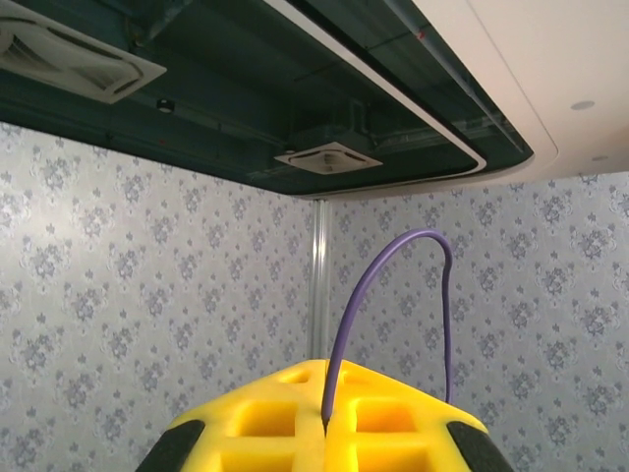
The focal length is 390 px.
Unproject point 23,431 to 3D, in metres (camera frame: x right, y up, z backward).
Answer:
(-0.408, -0.268, -0.526)

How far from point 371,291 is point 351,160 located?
128.03 inches

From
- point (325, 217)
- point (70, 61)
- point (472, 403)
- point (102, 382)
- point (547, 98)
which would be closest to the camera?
point (102, 382)

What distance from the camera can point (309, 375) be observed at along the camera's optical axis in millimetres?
82

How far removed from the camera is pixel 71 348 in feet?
1.888

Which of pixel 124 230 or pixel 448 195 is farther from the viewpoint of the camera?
pixel 448 195

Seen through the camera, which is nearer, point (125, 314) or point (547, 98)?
point (125, 314)

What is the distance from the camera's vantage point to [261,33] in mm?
2379

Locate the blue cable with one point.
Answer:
(343, 330)

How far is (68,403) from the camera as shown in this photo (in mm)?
569

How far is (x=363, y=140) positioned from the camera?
3.860 metres

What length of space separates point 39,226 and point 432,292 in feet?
2.358

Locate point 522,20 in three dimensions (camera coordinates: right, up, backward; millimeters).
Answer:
(932, 993, -1749)

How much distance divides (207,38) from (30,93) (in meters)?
1.323

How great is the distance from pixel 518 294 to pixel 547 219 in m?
0.149

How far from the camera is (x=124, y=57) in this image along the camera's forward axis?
2.248 m

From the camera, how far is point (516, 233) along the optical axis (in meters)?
0.735

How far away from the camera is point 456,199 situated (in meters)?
0.813
